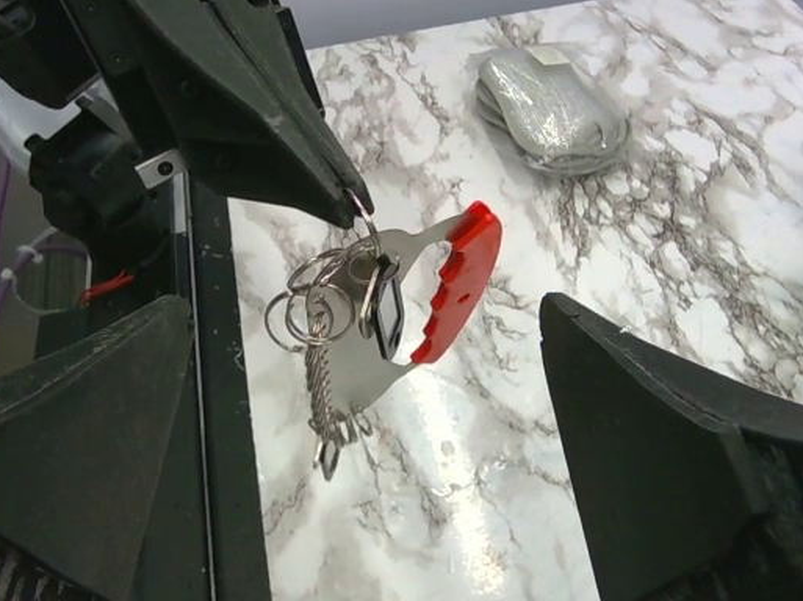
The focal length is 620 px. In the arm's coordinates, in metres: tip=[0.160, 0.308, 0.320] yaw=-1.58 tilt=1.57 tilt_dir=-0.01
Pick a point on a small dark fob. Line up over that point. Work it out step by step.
Small dark fob: pixel (385, 305)
Where the gripper would land: (385, 572)
Error right in the image ≈ 0.006 m
Error up in the image ≈ 0.027 m
Image right, in the arm's axes = (cos(yaw), sin(yaw)) = (cos(-1.58), sin(-1.58)) = (-0.009, -1.000)
Image up, in the arm's axes = (-sin(yaw), cos(yaw)) = (1.000, -0.009)
Move = error right × image right + error up × image up = 0.006 × (-0.009, -1.000) + 0.027 × (1.000, -0.009) = (0.027, -0.006) m
Goal = tip + move = (0.160, 0.308) + (0.027, -0.006) = (0.187, 0.302) m
Length of the move = √(0.027² + (-0.006)²) = 0.028 m
Lined up already (within 0.02 m)? 0.028 ≥ 0.02, so no
